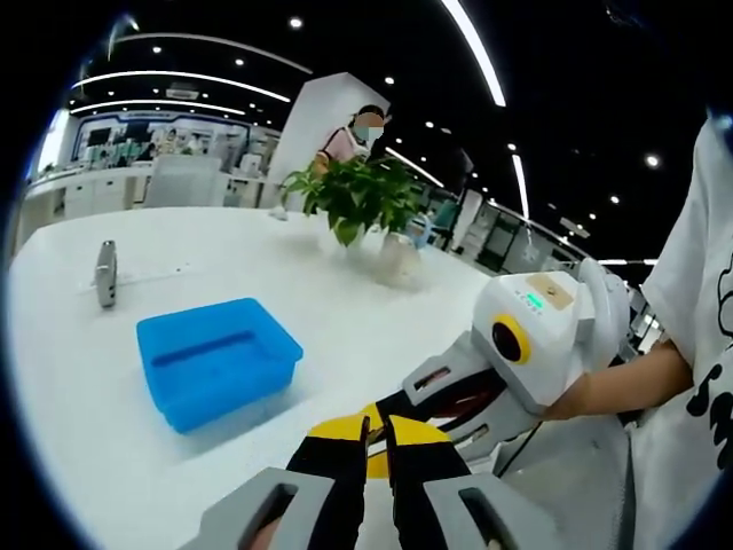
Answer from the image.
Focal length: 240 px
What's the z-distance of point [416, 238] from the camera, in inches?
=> About 28.4 in.
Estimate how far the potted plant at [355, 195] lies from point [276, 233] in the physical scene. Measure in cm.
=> About 35.7 cm.
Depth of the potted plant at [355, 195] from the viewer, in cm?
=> About 53.9 cm.
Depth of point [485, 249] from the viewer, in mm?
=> About 4777 mm.
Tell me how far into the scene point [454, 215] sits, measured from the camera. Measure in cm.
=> About 183.0 cm.
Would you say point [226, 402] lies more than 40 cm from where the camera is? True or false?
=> False.
